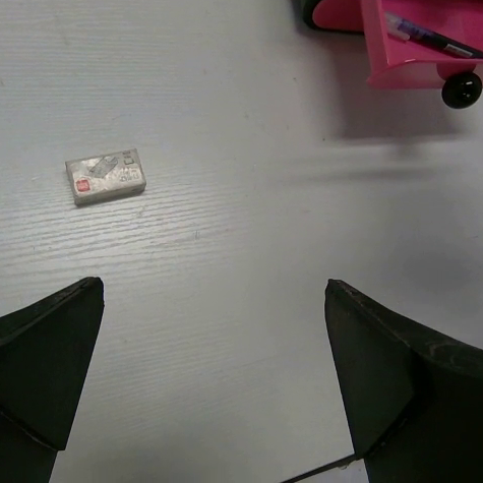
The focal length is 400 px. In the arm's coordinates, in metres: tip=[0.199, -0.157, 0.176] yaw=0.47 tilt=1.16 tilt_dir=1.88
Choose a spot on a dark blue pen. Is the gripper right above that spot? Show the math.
Dark blue pen: at (437, 38)
Going straight down, the gripper lands at: (146, 315)
Error right in the image: about 0.235 m
Error up in the image: about 0.245 m
Image right, in the arm's axes = (cos(yaw), sin(yaw)) = (cos(0.47), sin(0.47)) = (0.892, 0.453)
Image up, in the arm's axes = (-sin(yaw), cos(yaw)) = (-0.453, 0.892)
Move = error right * image right + error up * image up = 0.235 * (0.892, 0.453) + 0.245 * (-0.453, 0.892) = (0.099, 0.325) m
New position = tip + move = (0.199, -0.157) + (0.099, 0.325) = (0.298, 0.168) m
Distance to move = sqrt(0.099^2 + 0.325^2) = 0.340 m
Lined up (within 0.02 m)? 0.340 >= 0.02, so no
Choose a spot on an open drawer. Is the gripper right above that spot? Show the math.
Open drawer: at (417, 71)
Going straight down, the gripper lands at: (146, 315)
Error right in the image: about 0.194 m
Error up in the image: about 0.193 m
Image right, in the arm's axes = (cos(yaw), sin(yaw)) = (cos(0.47), sin(0.47)) = (0.892, 0.453)
Image up, in the arm's axes = (-sin(yaw), cos(yaw)) = (-0.453, 0.892)
Move = error right * image right + error up * image up = 0.194 * (0.892, 0.453) + 0.193 * (-0.453, 0.892) = (0.086, 0.260) m
New position = tip + move = (0.199, -0.157) + (0.086, 0.260) = (0.285, 0.103) m
Distance to move = sqrt(0.086^2 + 0.260^2) = 0.274 m
Lined up (within 0.02 m)? 0.274 >= 0.02, so no
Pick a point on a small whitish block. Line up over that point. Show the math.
Small whitish block: at (107, 176)
Going straight down, the gripper lands at: (146, 315)
Error right in the image: about -0.036 m
Error up in the image: about 0.100 m
Image right, in the arm's axes = (cos(yaw), sin(yaw)) = (cos(0.47), sin(0.47)) = (0.892, 0.453)
Image up, in the arm's axes = (-sin(yaw), cos(yaw)) = (-0.453, 0.892)
Move = error right * image right + error up * image up = -0.036 * (0.892, 0.453) + 0.100 * (-0.453, 0.892) = (-0.077, 0.073) m
New position = tip + move = (0.199, -0.157) + (-0.077, 0.073) = (0.122, -0.084) m
Distance to move = sqrt((-0.077)^2 + 0.073^2) = 0.106 m
Lined up before moving (within 0.02 m)? 0.106 >= 0.02, so no
